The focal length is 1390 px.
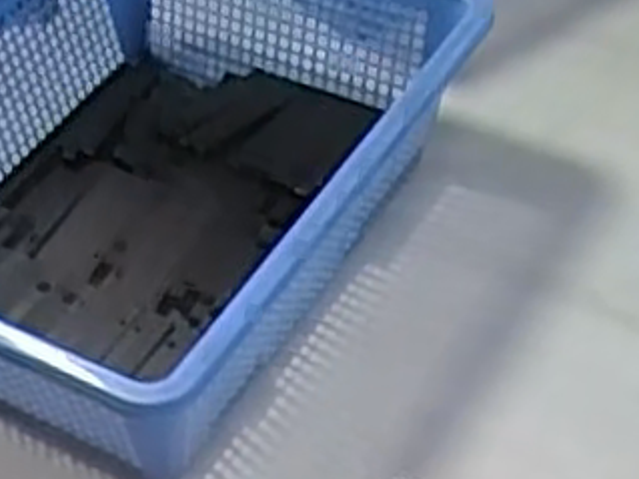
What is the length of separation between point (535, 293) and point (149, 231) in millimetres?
197

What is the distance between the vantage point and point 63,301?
26.82 inches

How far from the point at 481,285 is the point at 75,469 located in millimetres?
219

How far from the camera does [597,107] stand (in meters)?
0.80

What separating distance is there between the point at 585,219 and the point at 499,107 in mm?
108

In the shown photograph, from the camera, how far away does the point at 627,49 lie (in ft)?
2.74

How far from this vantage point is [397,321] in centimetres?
68.8

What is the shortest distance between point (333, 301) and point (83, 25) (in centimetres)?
23.0

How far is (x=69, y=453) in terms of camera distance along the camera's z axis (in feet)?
2.10

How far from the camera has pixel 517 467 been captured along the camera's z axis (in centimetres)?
61.3

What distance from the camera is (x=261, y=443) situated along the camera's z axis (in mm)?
640

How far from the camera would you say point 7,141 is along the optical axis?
0.77m

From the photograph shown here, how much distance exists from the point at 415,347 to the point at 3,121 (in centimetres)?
26.5

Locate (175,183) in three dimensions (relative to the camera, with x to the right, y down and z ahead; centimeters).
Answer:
(-7.8, -3.0, 75.0)

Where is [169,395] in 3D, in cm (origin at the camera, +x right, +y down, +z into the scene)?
(-5.9, 6.1, 54.2)

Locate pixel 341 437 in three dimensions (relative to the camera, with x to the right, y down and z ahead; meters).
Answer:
(0.010, 0.091, 0.640)

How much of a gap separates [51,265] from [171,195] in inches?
3.13

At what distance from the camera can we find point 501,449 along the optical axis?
62.2cm
